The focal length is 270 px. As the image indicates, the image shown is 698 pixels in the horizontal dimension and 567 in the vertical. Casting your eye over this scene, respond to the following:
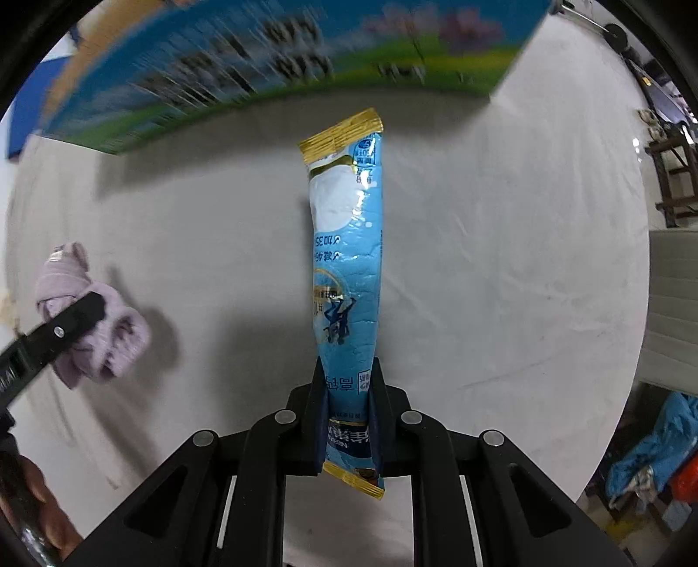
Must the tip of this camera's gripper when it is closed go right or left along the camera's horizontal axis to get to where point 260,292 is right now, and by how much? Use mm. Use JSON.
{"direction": "left", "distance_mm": 58}

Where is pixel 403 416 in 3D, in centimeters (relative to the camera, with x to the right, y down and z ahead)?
(1.7, 3.6, 7.3)

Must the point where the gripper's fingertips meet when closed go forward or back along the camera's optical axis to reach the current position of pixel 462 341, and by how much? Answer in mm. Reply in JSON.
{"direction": "forward", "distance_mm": 29}

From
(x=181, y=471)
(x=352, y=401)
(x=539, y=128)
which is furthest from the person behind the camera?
(x=539, y=128)

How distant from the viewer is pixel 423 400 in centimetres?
16.5

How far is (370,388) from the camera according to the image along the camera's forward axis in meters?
0.09

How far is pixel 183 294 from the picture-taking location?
178mm

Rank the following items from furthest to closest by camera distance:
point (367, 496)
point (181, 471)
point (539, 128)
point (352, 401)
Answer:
point (367, 496) → point (539, 128) → point (352, 401) → point (181, 471)

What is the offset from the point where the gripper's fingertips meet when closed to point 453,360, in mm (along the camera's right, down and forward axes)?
(67, 6, 31)

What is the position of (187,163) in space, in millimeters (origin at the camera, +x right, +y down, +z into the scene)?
(-121, -99, 160)

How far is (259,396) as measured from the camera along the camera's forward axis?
0.18m

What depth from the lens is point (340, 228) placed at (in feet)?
0.29

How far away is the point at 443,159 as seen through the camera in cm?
14.4

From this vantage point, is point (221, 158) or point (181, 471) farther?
point (221, 158)

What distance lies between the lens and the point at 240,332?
0.18m

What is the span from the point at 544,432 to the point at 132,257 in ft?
1.26

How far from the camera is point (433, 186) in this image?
0.15 meters

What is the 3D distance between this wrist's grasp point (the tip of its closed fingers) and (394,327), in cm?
4.6

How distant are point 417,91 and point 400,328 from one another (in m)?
0.16

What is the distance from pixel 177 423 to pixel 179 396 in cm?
3.5

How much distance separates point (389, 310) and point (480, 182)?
0.10m

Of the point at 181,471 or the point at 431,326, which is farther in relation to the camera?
the point at 431,326

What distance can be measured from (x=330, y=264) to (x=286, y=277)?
0.08 meters

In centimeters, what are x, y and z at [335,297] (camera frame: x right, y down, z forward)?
(-0.4, 0.1, 9.0)

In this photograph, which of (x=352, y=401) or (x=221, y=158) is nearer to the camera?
(x=352, y=401)

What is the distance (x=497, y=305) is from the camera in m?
0.15

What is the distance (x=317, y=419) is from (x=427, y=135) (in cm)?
16.3
